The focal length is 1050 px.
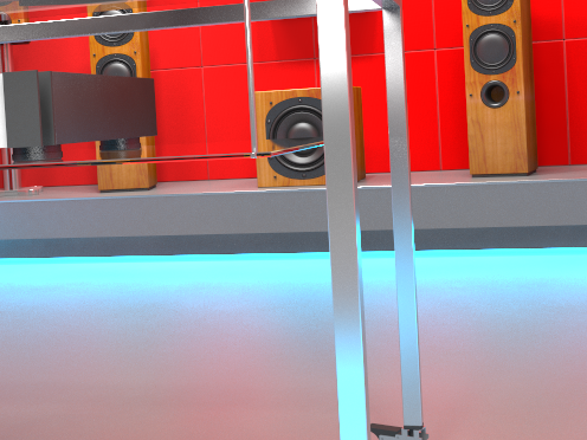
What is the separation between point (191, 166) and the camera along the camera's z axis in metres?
4.62

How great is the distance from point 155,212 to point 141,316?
109cm

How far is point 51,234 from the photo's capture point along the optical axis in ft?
12.9

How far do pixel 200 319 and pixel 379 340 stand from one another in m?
0.54

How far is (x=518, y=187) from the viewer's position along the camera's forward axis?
11.8ft

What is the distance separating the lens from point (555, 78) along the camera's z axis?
429 centimetres

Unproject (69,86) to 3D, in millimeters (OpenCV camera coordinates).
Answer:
(-239, -142, 1097)

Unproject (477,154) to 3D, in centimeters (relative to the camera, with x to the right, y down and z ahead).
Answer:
(66, -24, 387)

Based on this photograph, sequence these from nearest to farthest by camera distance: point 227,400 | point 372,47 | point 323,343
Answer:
point 227,400
point 323,343
point 372,47

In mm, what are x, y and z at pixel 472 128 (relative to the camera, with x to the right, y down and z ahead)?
(643, -334, 3867)

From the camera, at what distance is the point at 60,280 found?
3509mm

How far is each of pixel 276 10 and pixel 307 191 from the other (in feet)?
7.45

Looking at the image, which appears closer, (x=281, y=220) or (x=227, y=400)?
(x=227, y=400)

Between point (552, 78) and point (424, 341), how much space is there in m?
2.22

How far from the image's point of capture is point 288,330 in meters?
2.54

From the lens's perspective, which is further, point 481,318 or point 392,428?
point 481,318

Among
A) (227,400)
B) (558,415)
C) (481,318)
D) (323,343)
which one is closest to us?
(558,415)

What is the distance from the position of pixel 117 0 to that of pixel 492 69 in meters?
2.58

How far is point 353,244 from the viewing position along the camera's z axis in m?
0.94

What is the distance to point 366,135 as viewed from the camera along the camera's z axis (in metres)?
4.46

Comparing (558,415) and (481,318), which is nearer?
(558,415)

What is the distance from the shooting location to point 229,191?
12.7ft

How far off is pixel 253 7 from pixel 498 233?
8.18 feet
